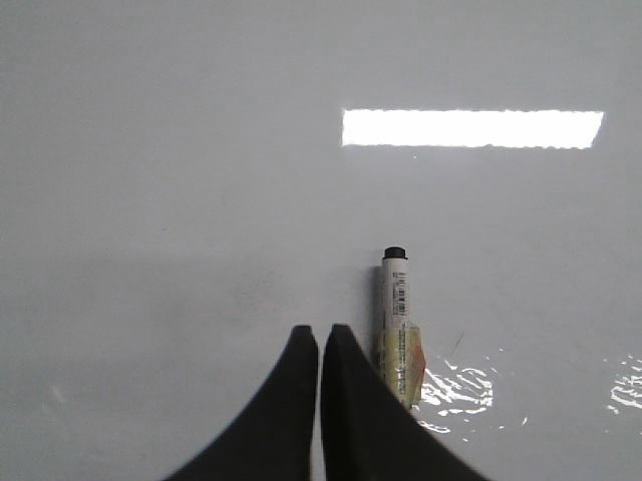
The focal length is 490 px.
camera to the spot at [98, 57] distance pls I'd estimate 34.5 cm.
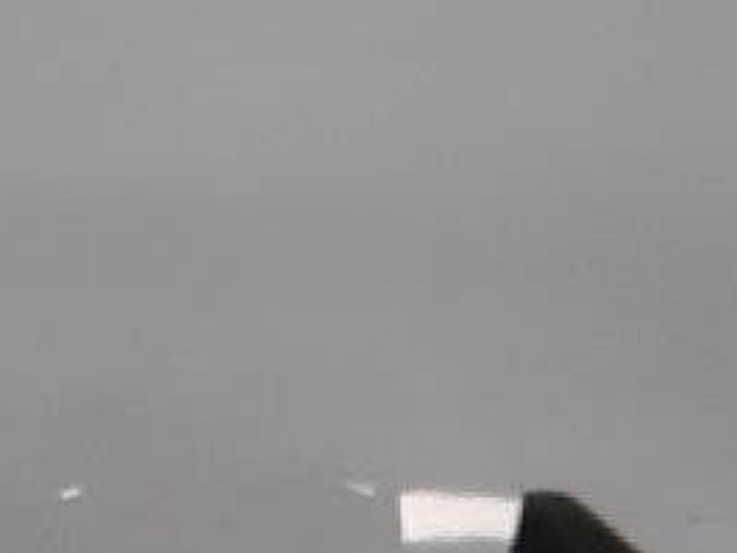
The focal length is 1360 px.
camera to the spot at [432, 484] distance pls I'd estimate 32.2 cm.
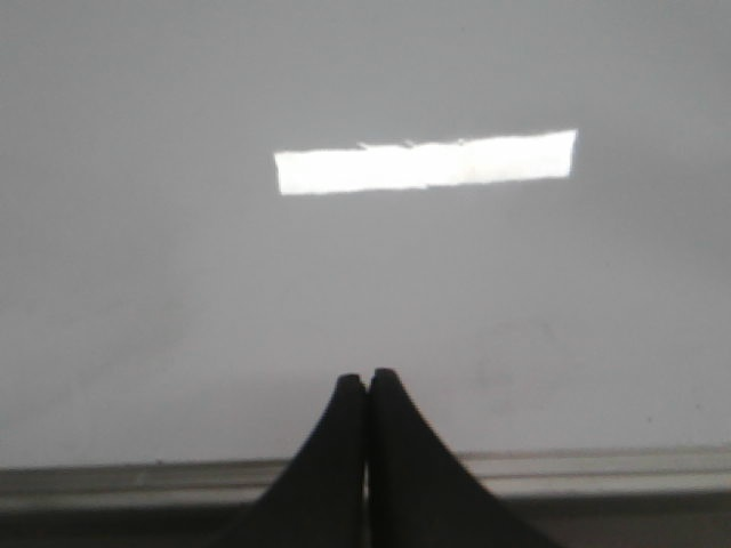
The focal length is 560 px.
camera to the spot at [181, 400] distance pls I'd estimate 24.8 cm.
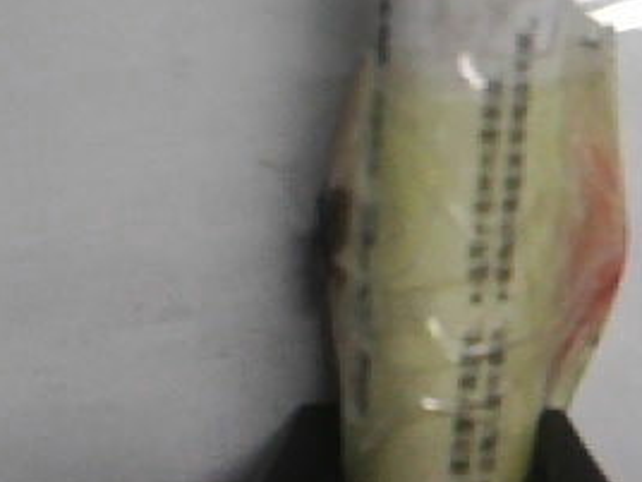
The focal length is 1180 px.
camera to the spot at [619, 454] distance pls I'd estimate 13.1 cm.
